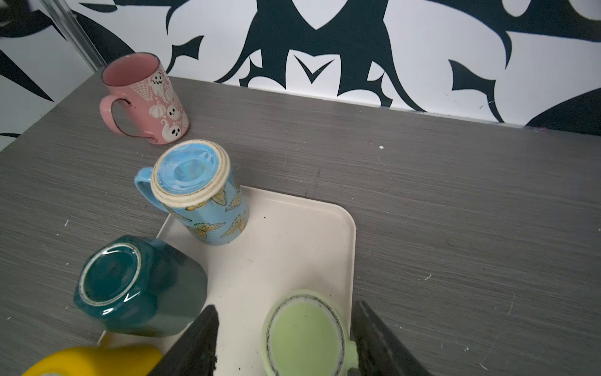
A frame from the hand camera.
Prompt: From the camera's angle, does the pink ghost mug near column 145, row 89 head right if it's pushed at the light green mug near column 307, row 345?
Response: yes

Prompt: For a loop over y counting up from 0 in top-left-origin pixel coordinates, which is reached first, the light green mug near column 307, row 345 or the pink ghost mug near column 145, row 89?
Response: the pink ghost mug

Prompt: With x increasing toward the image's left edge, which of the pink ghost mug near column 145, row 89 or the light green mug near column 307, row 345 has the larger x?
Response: the pink ghost mug

